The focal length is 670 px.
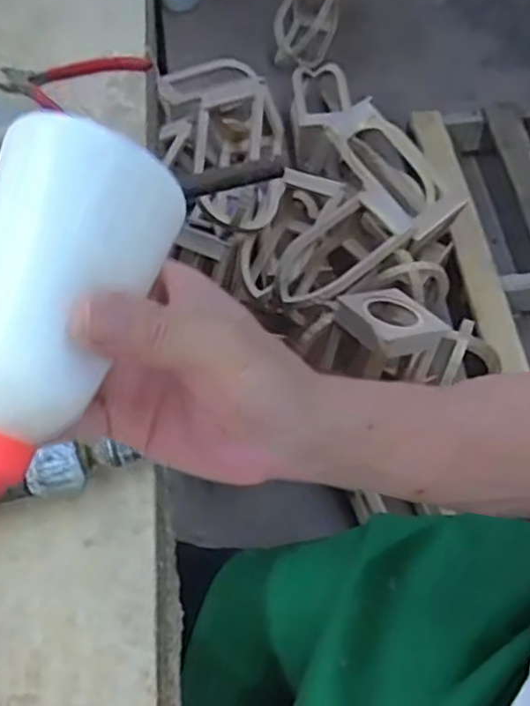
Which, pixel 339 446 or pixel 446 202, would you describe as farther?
pixel 446 202

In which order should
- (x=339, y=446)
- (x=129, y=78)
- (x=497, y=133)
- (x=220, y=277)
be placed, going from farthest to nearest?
(x=497, y=133)
(x=220, y=277)
(x=129, y=78)
(x=339, y=446)

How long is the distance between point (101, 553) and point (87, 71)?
0.48 metres

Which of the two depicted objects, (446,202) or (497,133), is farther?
(497,133)

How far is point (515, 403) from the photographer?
1.114ft

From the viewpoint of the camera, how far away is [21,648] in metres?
0.39

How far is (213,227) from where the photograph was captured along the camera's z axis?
119.1 cm

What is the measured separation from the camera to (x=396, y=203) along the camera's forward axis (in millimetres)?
1255

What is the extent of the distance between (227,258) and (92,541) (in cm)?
82.7

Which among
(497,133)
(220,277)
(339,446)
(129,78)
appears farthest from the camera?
(497,133)

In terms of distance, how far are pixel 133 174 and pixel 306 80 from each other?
5.177ft

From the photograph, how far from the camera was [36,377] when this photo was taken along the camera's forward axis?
0.21 meters

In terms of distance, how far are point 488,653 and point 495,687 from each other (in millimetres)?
25

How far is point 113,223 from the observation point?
0.22 metres

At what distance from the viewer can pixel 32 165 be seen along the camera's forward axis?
0.722 feet

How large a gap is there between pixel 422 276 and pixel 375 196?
178mm

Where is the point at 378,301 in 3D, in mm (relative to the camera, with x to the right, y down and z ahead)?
(170, -71, 1062)

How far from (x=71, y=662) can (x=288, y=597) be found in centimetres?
18.2

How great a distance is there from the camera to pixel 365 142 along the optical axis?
51.97 inches

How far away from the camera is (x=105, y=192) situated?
0.22 metres

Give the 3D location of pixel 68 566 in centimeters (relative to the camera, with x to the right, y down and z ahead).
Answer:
(-13.1, 14.2, 42.1)

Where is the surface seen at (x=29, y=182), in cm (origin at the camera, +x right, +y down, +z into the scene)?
(-7.7, -5.4, 22.0)

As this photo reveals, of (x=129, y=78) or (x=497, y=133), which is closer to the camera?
(x=129, y=78)
